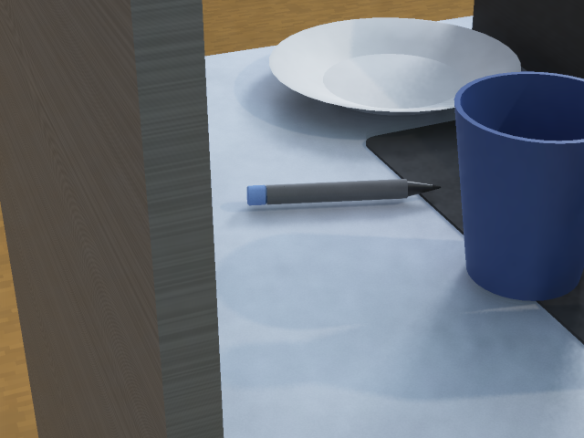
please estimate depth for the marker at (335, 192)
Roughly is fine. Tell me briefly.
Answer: Roughly 65 cm.
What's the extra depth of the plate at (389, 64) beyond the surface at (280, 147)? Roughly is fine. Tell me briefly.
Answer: Just about 11 cm.
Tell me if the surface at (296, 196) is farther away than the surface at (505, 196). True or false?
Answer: true
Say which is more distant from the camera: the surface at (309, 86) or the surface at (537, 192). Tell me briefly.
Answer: The surface at (309, 86).
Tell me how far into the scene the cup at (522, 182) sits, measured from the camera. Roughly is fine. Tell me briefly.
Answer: Approximately 52 cm.
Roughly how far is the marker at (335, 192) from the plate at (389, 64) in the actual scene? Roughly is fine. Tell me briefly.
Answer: Straight line: 22 cm.
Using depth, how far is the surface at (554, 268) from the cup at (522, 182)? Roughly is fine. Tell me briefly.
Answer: Approximately 6 cm.
